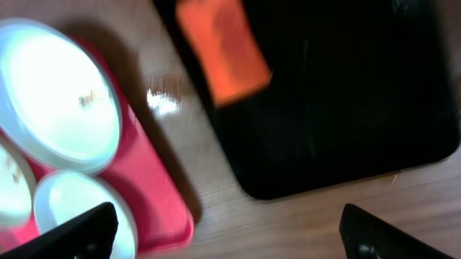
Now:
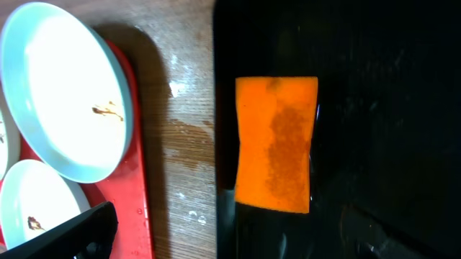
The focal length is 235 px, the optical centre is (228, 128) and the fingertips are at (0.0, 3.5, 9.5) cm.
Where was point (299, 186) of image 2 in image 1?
[253, 60]
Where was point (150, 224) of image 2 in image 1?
[170, 176]
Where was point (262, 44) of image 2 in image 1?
out of view
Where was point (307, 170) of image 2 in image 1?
[253, 46]
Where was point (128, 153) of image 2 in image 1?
[124, 125]
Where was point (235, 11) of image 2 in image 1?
out of view
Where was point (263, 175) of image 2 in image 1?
[226, 68]
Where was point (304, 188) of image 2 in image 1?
[257, 60]
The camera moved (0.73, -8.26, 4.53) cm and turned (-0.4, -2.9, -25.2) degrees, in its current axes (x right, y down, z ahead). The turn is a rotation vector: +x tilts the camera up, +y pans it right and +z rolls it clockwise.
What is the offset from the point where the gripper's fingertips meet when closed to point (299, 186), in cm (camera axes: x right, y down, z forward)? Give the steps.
Same point in image 1: (253, 60)
Lens distortion: small
Without the rotation = (253, 60) rotated by (0.4, 2.9, 25.2) degrees = (292, 78)
Disparity in y = 78 - 186 = -108 px
Pixels from centre = 78 - 128 = -50 px
Depth = (focal length * move down - pixels from centre * move ahead) / disparity = (235 * (-8.26) - (-50) * 4.53) / (-108) = (-1941.1 - (-226.5)) / (-108) = -1714.6 / (-108) = 15.9 cm
Right of the camera = (x - centre x) * depth / focal length = (299 - 228) * 15.9 / 235 = 4.8 cm
Down from the camera = (y - centre y) * depth / focal length = (186 - 128) * 15.9 / 235 = 3.9 cm
From the fingertips = (right, down, depth) - fingertips = (4.8, 3.9, 15.9) - (0.0, 3.5, 9.5) = (4.8, 0.4, 6.4) cm
If I closed now, would that point be between the fingertips? no
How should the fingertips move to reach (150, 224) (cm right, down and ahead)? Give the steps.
Same point in image 1: (170, 176)
Lens distortion: small
Without the rotation = (170, 176) rotated by (0.4, 2.9, 25.2) degrees = (168, 147)
Disparity in y = 147 - 224 = -77 px
Pixels from centre = 147 - 128 = 19 px
Depth = (focal length * move down - pixels from centre * move ahead) / disparity = (235 * (-8.26) - 19 * 4.53) / (-77) = (-1941.1 - 86.07) / (-77) = -2027.17 / (-77) = 26.3 cm
Right of the camera = (x - centre x) * depth / focal length = (150 - 228) * 26.3 / 235 = -8.7 cm
Down from the camera = (y - centre y) * depth / focal length = (224 - 128) * 26.3 / 235 = 10.7 cm
From the fingertips = (right, down, depth) - fingertips = (-8.7, 10.7, 26.3) - (0.0, 3.5, 9.5) = (-8.7, 7.2, 16.8) cm
If I closed now, would that point be between the fingertips? no
